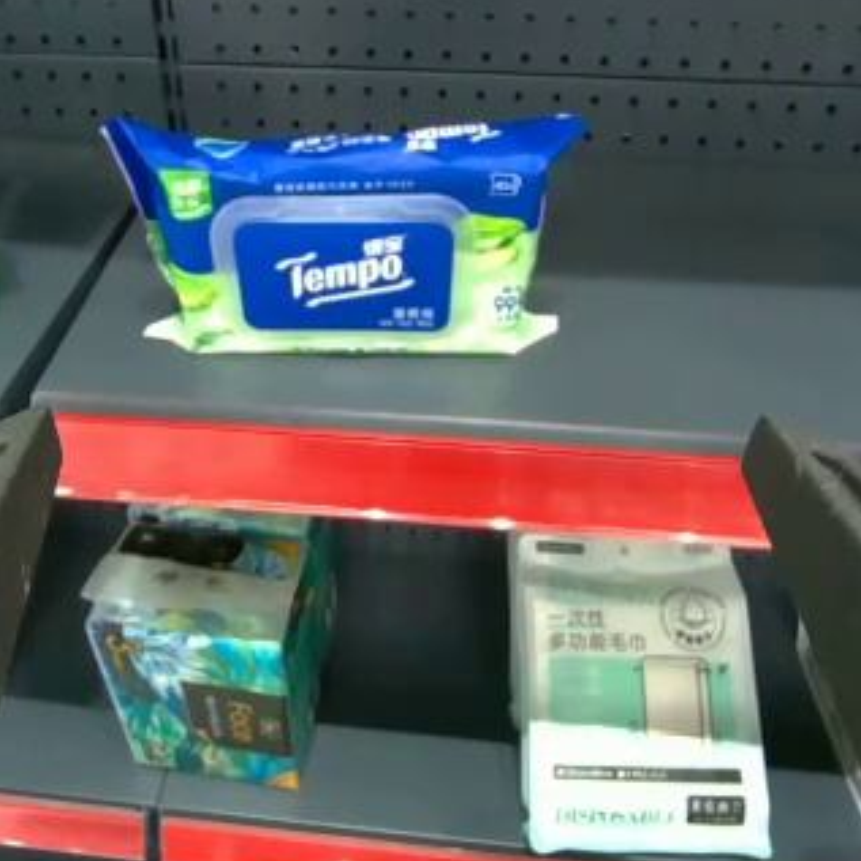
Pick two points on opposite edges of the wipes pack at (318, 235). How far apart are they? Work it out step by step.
Actual size ≈ 17.2 cm
Edge pixels: (148, 237), (539, 234)
Apparent size = √((539 − 148)² + (237 − 234)²) = 391 px
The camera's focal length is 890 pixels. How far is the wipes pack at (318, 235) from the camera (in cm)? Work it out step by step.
Depth = focal length × actual size ÷ apparent size = 890 × 17.2 ÷ 391 = 39.2 cm
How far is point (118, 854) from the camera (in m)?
0.675
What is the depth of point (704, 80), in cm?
55.6
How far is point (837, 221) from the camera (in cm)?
52.9
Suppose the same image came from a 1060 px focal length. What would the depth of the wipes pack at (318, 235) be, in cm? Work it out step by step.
Depth = focal length × actual size ÷ apparent size = 1060 × 17.2 ÷ 391 = 46.6 cm
